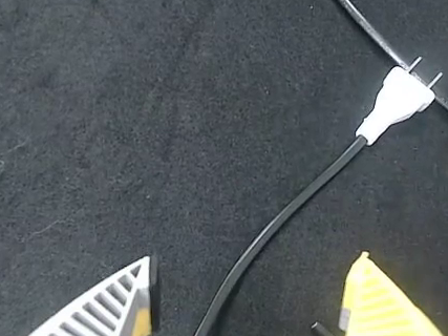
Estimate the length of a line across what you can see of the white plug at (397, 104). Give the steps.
True size ≈ 4.0 cm
Endpoints: (370, 144), (416, 78)
Apparent size = √((416 − 370)² + (144 − 78)²) = 80 px
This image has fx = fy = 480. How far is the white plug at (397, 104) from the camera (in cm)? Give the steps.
Distance from the camera = focal length × true size / apparent size = 480 × 4.0 / 80 = 24.0 cm
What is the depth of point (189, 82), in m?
0.229
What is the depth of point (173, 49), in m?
0.235
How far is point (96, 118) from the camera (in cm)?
21.6
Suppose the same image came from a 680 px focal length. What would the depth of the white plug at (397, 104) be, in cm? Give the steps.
Distance from the camera = focal length × true size / apparent size = 680 × 4.0 / 80 = 34.0 cm
